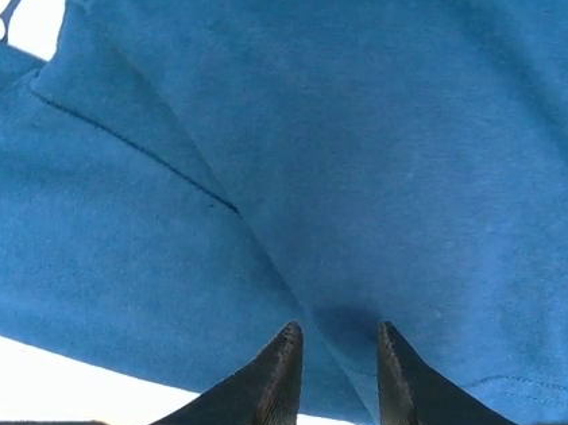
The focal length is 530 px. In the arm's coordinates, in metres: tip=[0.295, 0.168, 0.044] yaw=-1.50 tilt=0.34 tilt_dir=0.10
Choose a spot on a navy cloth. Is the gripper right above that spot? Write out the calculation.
Navy cloth: at (491, 143)
Going straight down, the gripper lands at: (339, 299)
Error right in the image: about 0.042 m
Error up in the image: about 0.048 m
Image right, in the arm's axes = (cos(yaw), sin(yaw)) = (cos(-1.50), sin(-1.50)) = (0.071, -0.997)
Image up, in the arm's axes = (-sin(yaw), cos(yaw)) = (0.997, 0.071)
Move = error right * image right + error up * image up = 0.042 * (0.071, -0.997) + 0.048 * (0.997, 0.071) = (0.051, -0.038) m
Target = tip + move = (0.295, 0.168) + (0.051, -0.038) = (0.346, 0.130) m
Distance to move = sqrt(0.051^2 + (-0.038)^2) = 0.064 m
Lined up (within 0.02 m)? 0.064 >= 0.02, so no
